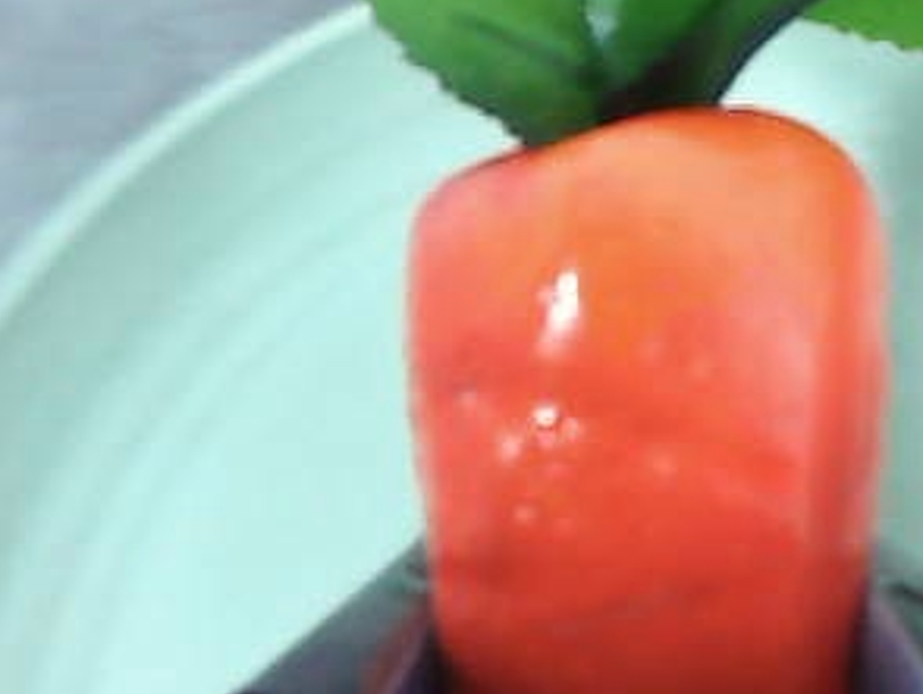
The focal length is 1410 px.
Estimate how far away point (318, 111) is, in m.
0.23
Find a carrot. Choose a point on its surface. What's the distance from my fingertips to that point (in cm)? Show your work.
Where the fingertips would meet: at (651, 560), depth ≈ 13.4 cm
Carrot: at (645, 293), depth ≈ 9.8 cm
Ahead = object depth - fingertip depth = 9.8 - 13.4 = -3.6 cm
Right of the fingertips ≈ 0.0 cm
Down from the fingertips ≈ -2.5 cm
Total distance = sqrt(ahead^2 + right^2 + down^2) = sqrt((-3.6)^2 + 0.0^2 + (-2.5)^2) = 4.4 cm
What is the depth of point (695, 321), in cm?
9.8
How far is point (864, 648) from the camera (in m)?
0.11
